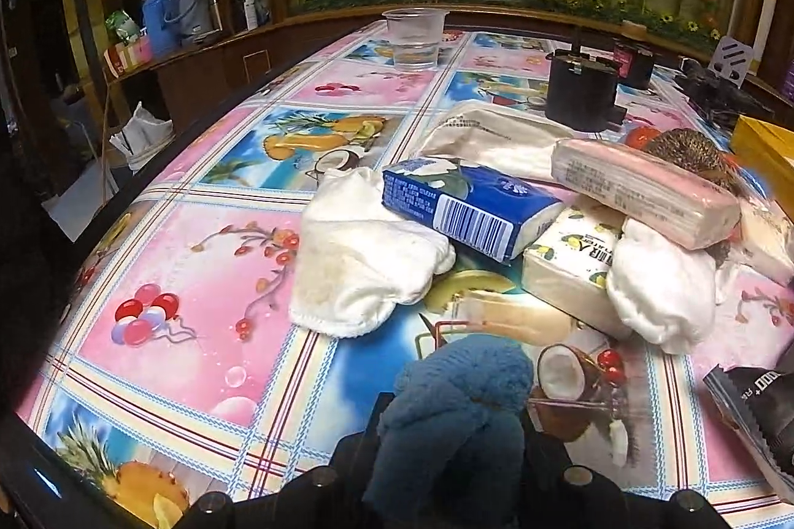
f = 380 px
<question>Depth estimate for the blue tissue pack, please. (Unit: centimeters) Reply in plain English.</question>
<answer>I'd say 14.7 centimetres.</answer>
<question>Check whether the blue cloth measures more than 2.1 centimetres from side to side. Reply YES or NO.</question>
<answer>YES</answer>
